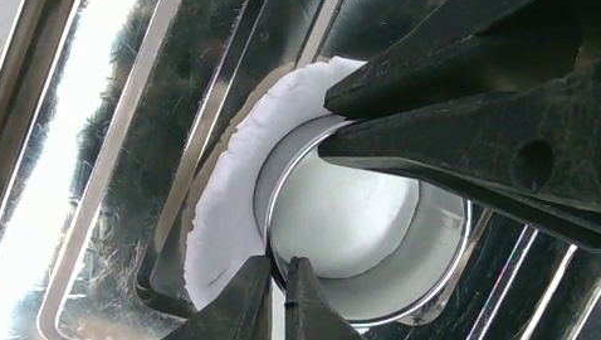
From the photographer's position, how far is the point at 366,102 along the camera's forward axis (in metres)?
0.141

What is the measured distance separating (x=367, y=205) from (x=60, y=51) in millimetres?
102

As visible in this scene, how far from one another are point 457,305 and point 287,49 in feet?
0.374

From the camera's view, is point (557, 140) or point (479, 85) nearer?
point (557, 140)

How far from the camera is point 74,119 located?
0.514 feet

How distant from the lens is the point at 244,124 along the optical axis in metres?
0.162

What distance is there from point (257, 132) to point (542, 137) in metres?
0.093

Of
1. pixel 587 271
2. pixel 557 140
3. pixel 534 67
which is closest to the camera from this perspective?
pixel 557 140

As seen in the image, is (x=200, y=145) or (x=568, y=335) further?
(x=568, y=335)

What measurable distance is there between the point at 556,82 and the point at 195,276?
0.116 metres

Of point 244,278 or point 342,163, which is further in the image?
point 342,163

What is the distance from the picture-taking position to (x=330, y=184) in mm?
173

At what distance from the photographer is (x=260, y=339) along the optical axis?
0.108 m

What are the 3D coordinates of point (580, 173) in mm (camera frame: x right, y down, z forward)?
(39, 0, 76)

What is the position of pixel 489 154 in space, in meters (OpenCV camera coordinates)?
(0.033, -0.003, 0.095)

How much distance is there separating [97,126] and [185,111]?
0.084 ft

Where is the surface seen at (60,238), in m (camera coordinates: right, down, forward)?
(-0.073, 0.021, 0.163)

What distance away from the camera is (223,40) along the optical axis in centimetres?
16.3

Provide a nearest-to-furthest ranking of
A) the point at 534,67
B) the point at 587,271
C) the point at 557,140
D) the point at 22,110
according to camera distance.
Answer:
the point at 557,140, the point at 534,67, the point at 22,110, the point at 587,271

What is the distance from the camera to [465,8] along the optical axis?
10.7 cm

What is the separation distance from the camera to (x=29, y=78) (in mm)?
151

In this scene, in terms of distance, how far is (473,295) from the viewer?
0.205 meters
